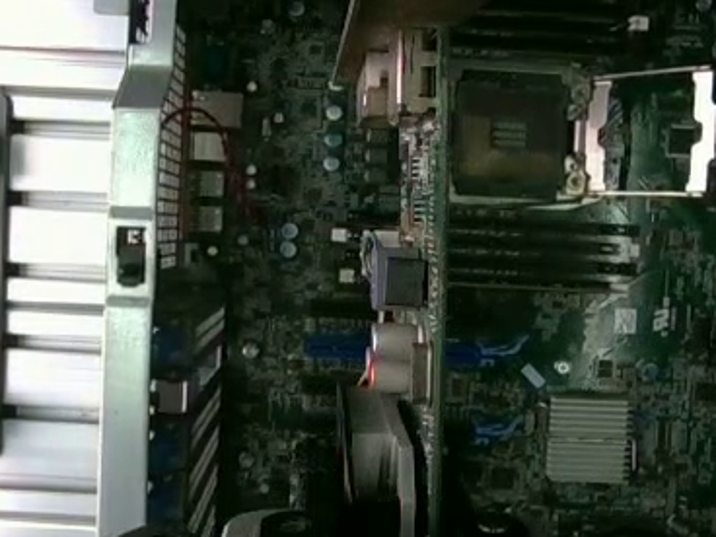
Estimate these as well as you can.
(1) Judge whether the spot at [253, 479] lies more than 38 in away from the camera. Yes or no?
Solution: No
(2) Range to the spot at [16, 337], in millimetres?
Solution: I'd estimate 422 mm.
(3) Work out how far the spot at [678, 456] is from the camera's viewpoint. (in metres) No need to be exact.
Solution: Around 0.42 m.
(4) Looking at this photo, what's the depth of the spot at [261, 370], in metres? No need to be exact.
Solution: It's 0.41 m away.
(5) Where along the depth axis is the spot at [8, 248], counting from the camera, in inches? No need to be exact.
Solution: Somewhere near 16 in.
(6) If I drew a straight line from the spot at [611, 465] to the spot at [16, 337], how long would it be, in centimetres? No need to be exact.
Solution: Roughly 33 cm in a straight line.
